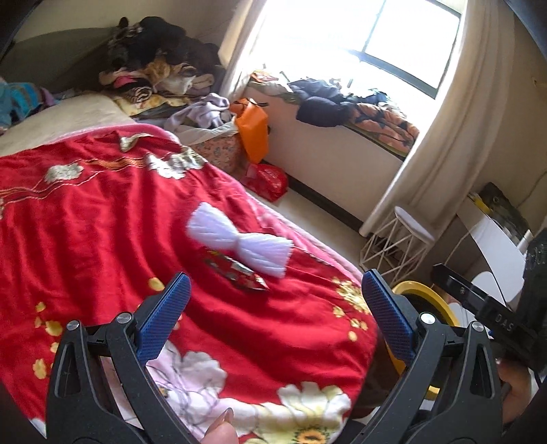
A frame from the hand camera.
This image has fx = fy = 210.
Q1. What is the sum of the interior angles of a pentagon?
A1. 540 degrees

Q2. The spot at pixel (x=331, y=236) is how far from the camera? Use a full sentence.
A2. The distance between the camera and the spot at pixel (x=331, y=236) comes out to 4.5 feet.

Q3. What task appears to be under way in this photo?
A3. Tidying items on a bed

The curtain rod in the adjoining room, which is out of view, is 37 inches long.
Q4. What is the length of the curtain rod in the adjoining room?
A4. The curtain rod is 37 inches long.

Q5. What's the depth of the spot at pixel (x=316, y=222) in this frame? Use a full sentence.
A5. The spot at pixel (x=316, y=222) has a depth from the camera of 4.7 feet.

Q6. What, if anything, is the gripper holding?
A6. The gripper does not appear to be holding anything.

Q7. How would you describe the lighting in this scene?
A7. Bright daylight from a window

